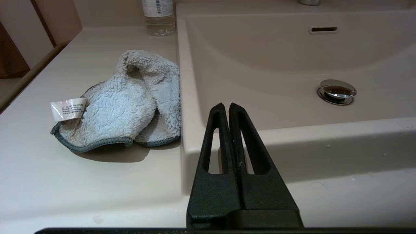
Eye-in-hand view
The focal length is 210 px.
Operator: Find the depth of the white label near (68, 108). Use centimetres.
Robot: 20.5
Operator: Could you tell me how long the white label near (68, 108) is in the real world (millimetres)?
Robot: 30
